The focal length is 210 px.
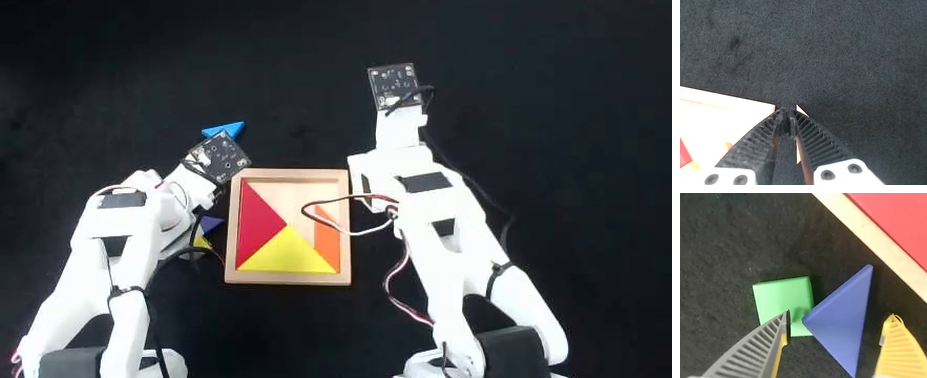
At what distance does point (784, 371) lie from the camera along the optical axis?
141mm

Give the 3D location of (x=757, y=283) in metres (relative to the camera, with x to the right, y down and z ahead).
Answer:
(-0.029, -0.001, 0.129)

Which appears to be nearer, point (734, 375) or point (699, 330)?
point (734, 375)

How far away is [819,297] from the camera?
0.404ft

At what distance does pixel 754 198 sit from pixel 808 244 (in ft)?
0.139

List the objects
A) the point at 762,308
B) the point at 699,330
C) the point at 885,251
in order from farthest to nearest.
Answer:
the point at 699,330, the point at 762,308, the point at 885,251

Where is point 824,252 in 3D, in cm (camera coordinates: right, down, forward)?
(1.2, -1.8, 11.7)

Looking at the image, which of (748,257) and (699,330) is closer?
(748,257)

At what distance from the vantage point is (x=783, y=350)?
0.454 ft

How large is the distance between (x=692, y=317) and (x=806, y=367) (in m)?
0.094

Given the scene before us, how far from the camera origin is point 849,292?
107 millimetres

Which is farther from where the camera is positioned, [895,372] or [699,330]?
[699,330]

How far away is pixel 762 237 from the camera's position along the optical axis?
126 millimetres

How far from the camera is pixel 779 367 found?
5.59 inches

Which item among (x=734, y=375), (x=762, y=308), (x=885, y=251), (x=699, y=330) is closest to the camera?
(x=734, y=375)

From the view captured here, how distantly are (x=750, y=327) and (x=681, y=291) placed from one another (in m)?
0.063

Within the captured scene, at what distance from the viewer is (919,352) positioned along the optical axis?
0.297ft

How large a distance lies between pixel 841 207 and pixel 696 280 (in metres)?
0.112

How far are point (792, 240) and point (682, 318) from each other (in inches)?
4.31

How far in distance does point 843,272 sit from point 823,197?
0.041 metres

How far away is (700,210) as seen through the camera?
0.446ft

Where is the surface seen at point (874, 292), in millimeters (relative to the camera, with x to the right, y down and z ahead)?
(38, 4, 113)

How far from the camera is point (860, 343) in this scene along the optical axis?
0.114m
